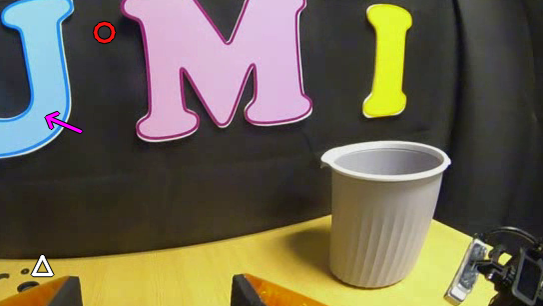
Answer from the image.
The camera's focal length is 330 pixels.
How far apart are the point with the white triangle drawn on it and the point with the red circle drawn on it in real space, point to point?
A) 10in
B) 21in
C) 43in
B)
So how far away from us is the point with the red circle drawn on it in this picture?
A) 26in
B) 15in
B)
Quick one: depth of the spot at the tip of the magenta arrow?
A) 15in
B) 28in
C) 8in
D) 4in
A)
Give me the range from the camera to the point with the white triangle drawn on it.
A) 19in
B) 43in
A)
